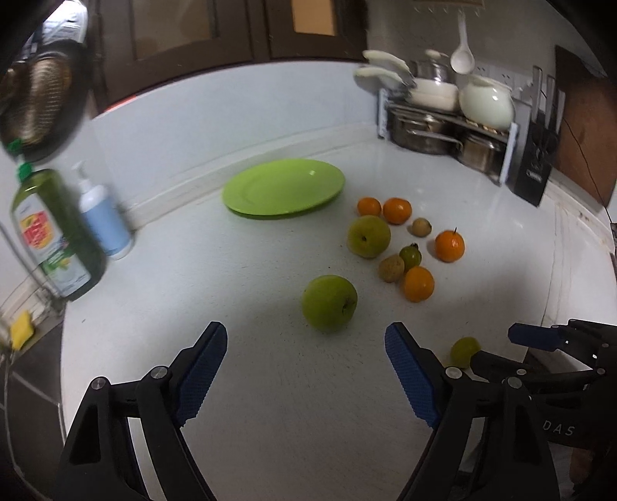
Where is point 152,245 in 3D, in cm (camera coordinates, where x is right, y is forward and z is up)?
(-26.3, 34.6, 2.8)

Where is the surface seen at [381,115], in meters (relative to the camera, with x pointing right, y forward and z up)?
(0.230, 0.588, 0.442)

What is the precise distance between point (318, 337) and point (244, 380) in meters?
0.08

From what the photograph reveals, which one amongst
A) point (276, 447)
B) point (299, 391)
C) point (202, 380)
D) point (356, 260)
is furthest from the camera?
point (356, 260)

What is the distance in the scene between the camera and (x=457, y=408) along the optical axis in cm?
4.9

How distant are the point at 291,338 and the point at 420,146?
61.3 centimetres

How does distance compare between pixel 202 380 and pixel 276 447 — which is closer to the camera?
pixel 202 380

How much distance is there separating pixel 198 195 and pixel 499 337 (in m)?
0.55

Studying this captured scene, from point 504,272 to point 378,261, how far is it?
19.0 centimetres

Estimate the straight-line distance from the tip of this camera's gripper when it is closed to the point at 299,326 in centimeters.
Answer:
9.6

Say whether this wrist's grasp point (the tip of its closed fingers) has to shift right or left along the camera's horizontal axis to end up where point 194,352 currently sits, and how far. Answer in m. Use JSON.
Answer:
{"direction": "left", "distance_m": 0.039}

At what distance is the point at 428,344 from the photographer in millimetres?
192

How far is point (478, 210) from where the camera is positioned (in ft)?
1.13

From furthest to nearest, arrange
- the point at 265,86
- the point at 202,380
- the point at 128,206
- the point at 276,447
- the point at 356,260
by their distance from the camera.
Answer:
the point at 265,86 > the point at 128,206 > the point at 356,260 > the point at 276,447 > the point at 202,380

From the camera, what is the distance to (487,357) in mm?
117

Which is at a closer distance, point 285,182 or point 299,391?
point 299,391

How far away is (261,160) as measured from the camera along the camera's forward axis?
0.49 meters

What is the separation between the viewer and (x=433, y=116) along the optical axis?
1.536ft

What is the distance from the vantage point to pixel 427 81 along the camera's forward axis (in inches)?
17.01

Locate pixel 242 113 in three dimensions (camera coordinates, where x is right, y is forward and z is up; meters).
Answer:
(-0.132, 0.413, 0.310)

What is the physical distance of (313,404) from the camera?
0.17 m

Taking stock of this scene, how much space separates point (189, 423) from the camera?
0.15m

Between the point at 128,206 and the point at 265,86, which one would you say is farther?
the point at 265,86

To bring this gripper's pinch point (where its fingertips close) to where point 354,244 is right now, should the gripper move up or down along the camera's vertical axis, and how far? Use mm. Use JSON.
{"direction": "up", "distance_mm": 54}

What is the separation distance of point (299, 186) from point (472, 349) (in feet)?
1.23

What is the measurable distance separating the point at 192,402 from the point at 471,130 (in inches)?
29.56

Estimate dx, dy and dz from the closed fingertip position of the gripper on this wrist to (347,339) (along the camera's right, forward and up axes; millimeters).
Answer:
(39, 77, -37)
